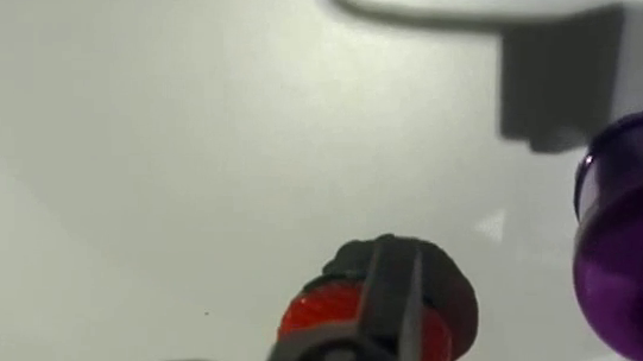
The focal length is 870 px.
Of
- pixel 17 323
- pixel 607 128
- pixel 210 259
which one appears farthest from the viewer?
pixel 17 323

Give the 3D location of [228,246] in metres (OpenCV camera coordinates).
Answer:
(-0.026, 0.019, 0.263)

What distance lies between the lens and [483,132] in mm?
230

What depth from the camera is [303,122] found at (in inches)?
9.58

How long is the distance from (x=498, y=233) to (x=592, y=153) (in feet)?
0.118

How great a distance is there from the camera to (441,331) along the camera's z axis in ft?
0.760

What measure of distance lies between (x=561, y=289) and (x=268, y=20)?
0.357 feet

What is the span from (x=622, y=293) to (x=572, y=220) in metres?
0.061

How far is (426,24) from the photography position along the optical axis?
224 millimetres

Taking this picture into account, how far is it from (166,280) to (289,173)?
0.053 metres

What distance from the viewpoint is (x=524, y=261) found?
23.9 centimetres

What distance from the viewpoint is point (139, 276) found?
275 millimetres

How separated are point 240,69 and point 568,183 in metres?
0.094

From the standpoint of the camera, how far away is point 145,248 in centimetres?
27.1

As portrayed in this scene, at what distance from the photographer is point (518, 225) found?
0.236m

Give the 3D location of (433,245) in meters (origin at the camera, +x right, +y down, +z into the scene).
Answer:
(0.031, 0.018, 0.244)

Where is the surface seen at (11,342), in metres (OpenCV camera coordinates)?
(-0.093, 0.050, 0.295)

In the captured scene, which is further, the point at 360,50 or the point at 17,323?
the point at 17,323

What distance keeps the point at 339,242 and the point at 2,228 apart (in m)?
0.101

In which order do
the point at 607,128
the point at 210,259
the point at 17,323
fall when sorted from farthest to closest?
the point at 17,323 → the point at 210,259 → the point at 607,128

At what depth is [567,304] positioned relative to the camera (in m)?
0.240

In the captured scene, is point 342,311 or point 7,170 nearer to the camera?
point 342,311
